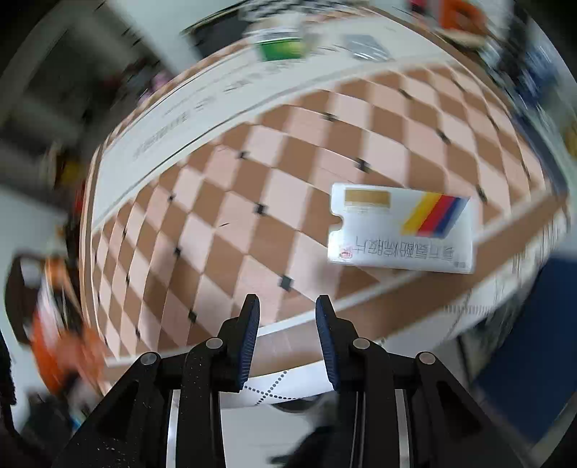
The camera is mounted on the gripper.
Under 300 millimetres from the camera, the surface at (216, 282)?
Answer: yes
Find the white medicine box. Give the pixel, then the depth in millimetres.
Answer: (400, 232), 188 millimetres
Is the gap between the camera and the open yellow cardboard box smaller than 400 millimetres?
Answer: no open yellow cardboard box visible
